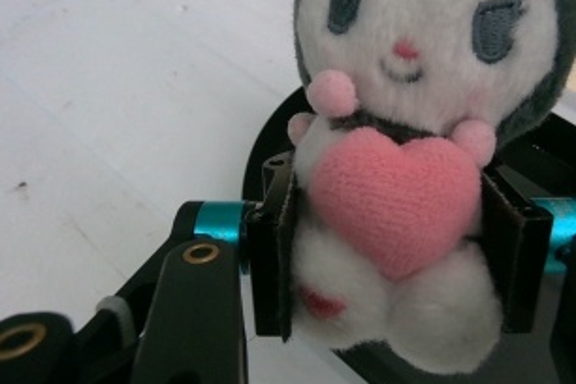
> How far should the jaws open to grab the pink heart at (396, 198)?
Somewhere near 2.9 centimeters.
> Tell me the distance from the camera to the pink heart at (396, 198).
The camera is 7.4 centimeters from the pink heart at (396, 198).
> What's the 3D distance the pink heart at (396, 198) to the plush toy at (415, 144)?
Roughly 1.3 centimeters.
